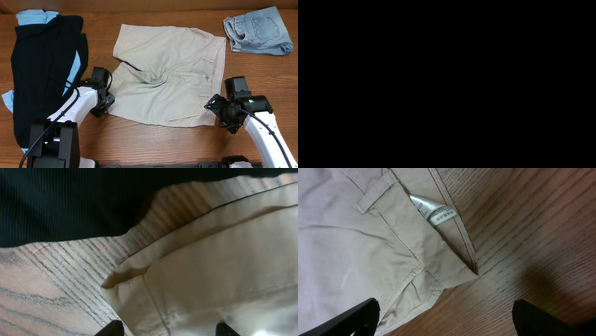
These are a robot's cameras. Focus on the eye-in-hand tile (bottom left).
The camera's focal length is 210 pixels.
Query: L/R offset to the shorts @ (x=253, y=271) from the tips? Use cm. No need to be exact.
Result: 4 right
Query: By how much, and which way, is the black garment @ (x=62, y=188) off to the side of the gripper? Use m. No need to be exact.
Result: 0.04 left
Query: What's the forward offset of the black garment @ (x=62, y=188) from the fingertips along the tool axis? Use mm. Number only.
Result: 8
